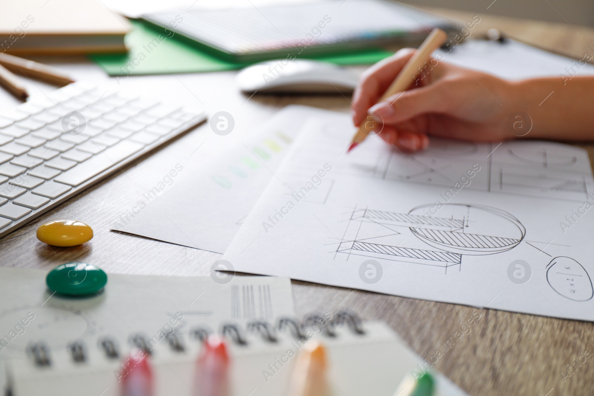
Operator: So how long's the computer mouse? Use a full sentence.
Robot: The object referred to as the computer mouse is roughly 11.1 centimeters long.
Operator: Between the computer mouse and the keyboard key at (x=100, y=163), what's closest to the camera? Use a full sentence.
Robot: The nearer to the camera, of the computer mouse and the keyboard key at (x=100, y=163), is the keyboard key.
